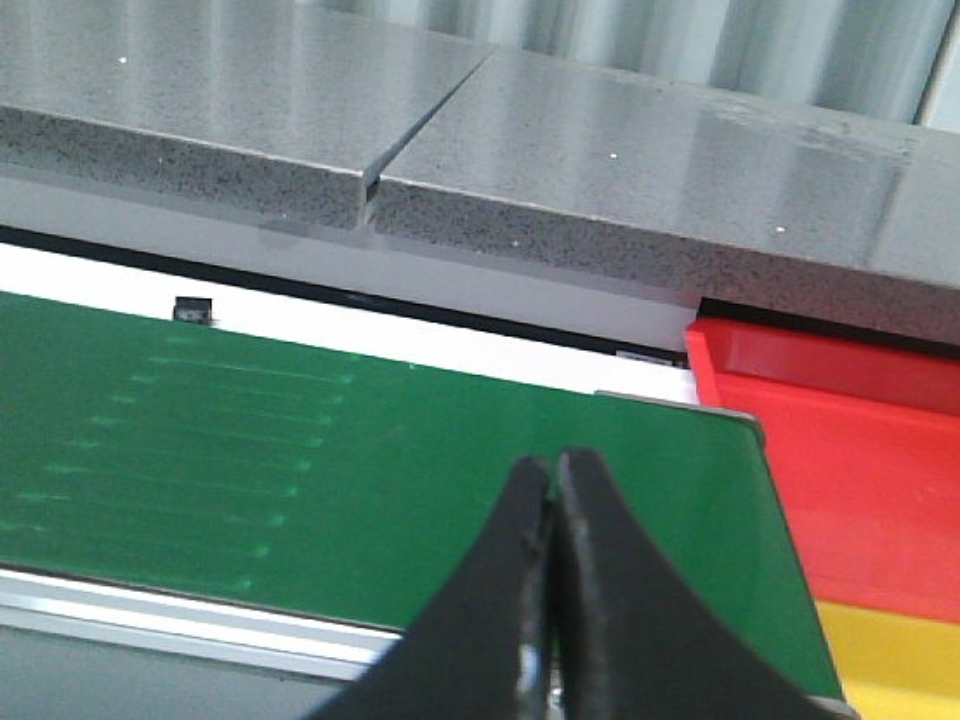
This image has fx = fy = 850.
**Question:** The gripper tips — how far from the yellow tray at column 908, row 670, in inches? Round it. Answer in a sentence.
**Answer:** From the end effector fingertips to the yellow tray at column 908, row 670 it is 12 in.

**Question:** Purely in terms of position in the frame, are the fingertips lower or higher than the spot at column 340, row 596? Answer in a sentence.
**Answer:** In the frame, the fingertips appear higher than the spot at column 340, row 596.

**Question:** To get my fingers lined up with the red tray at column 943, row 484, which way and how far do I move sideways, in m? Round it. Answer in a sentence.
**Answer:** To line the gripper up with the red tray at column 943, row 484, it needs to move 0.22 m to the right.

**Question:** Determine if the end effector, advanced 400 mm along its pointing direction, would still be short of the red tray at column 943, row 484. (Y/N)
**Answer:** N

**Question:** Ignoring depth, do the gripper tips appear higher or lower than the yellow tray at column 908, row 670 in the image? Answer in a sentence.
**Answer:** The gripper tips are higher in the image.

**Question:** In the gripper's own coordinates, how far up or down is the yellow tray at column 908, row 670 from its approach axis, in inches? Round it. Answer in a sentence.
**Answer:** In gripper coordinates, the vertical correction needed to align with the yellow tray at column 908, row 670 is 8 in down.

